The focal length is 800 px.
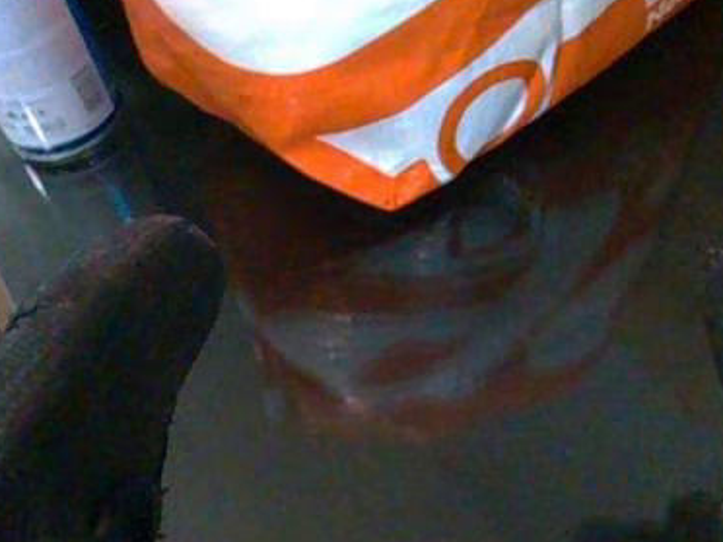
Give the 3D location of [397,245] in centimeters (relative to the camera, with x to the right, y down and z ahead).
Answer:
(1.5, -1.1, 35.0)

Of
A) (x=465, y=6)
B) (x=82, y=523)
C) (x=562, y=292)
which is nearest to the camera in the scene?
(x=82, y=523)

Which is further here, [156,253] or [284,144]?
[284,144]

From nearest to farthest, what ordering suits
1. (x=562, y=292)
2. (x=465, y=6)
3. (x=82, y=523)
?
(x=82, y=523) → (x=465, y=6) → (x=562, y=292)

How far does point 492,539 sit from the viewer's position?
0.279 m

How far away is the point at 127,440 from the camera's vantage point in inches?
3.01

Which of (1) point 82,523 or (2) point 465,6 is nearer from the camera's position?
(1) point 82,523

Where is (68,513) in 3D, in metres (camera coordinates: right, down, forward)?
(-0.024, 0.020, 0.067)

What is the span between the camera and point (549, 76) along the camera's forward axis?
0.332 m

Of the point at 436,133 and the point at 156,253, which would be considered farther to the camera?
the point at 436,133

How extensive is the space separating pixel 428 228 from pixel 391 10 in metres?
0.112

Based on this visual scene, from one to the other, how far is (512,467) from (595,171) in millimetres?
145

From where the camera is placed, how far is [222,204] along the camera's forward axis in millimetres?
377

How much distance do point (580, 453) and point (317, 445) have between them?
0.321ft

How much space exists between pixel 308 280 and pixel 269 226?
0.037 meters

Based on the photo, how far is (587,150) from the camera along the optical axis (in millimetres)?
365

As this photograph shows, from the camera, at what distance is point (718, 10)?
1.333 feet

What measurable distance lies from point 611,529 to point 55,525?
0.808 feet

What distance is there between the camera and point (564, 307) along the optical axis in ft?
1.062

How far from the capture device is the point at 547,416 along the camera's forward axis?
0.985 feet

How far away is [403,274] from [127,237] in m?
0.256

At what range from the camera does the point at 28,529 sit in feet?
0.207

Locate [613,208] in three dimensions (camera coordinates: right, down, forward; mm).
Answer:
(112, -27, 347)
